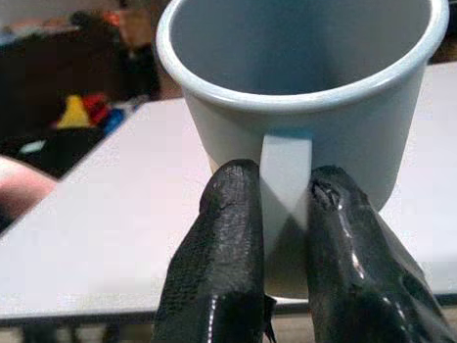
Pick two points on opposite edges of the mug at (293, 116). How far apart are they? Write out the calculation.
Actual size ≈ 6.7 cm
Edge pixels: (208, 156), (434, 51)
Apparent size = √((434 − 208)² + (156 − 51)²) = 249 px
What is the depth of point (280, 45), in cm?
15.2
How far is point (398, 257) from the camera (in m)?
0.07
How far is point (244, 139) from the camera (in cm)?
9.9
